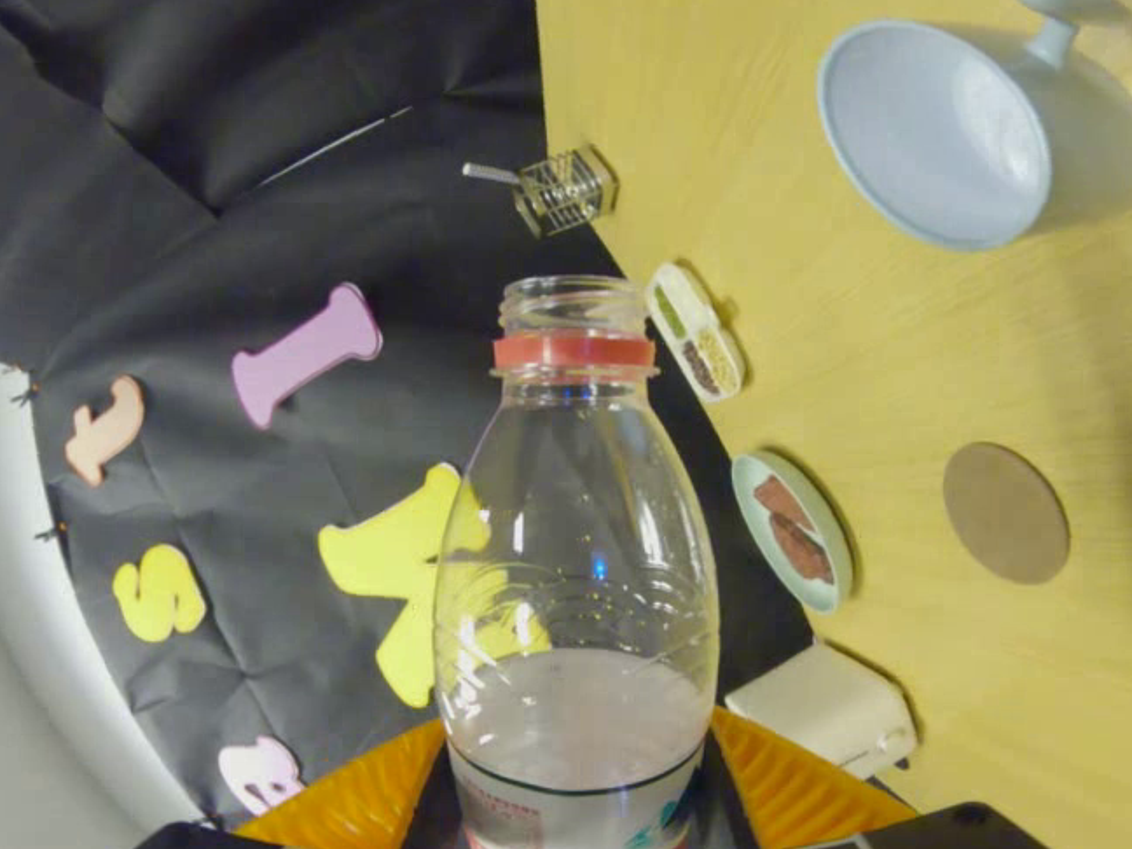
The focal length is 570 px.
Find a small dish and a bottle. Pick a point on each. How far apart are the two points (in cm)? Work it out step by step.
Small dish: at (811, 584), depth ~ 64.9 cm
Bottle: at (579, 640), depth ~ 9.8 cm
Gap across the image ~ 31.4 cm
Depth gap = 64.9 - 9.8 = 55.1 cm
Total distance = sqrt(gap across the image**2 + depth gap**2) = sqrt(31.4**2 + 55.1**2) = 63.4 cm
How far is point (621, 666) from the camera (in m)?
0.099
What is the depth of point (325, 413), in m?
0.862
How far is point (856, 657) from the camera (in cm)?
66.3
